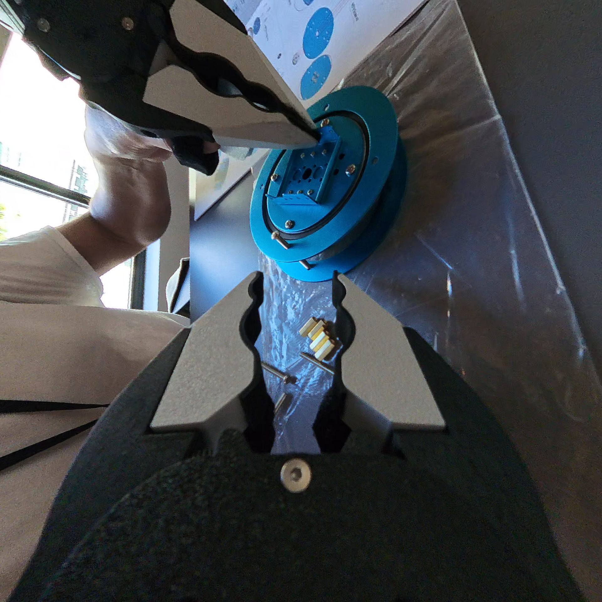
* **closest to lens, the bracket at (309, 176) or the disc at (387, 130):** the disc
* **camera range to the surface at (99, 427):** 0.06 m
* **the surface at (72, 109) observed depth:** 1.83 m
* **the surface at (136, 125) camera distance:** 0.14 m
